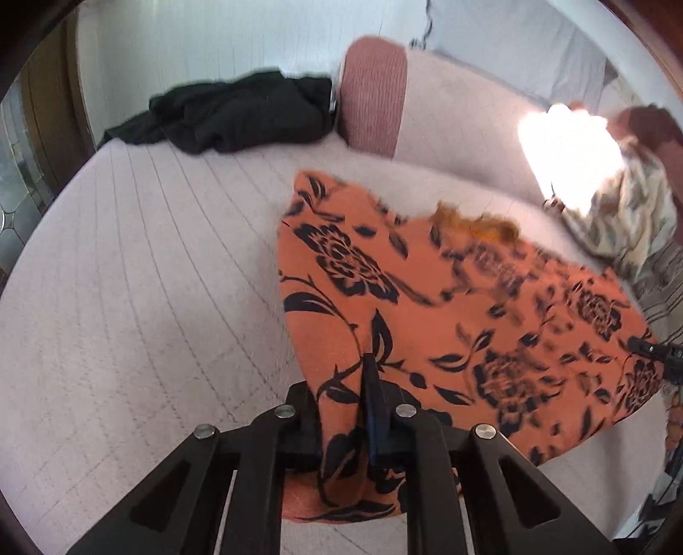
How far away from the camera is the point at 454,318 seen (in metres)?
0.201

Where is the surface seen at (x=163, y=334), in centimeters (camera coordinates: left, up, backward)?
(13.9, -3.3, -17.0)

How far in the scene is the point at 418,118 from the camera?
1.197ft

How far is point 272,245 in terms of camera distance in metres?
0.238

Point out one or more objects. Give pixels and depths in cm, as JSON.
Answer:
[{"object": "pink bolster", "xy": [376, 94], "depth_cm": 34.9}]

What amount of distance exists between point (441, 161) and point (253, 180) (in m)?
0.337

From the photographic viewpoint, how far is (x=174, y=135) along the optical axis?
295mm

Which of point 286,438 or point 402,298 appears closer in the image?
point 286,438

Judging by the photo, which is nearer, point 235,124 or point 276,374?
point 276,374

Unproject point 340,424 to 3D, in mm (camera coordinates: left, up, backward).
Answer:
(0, -47, -86)

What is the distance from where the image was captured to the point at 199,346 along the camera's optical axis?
172 mm

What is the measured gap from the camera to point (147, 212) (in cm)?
23.5

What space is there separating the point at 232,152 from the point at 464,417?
0.402 m

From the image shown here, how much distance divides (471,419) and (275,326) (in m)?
0.160

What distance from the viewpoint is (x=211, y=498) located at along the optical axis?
4.7 cm

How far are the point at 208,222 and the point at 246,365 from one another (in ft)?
0.518

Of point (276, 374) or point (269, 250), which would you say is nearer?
point (276, 374)

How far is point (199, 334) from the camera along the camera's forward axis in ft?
0.581
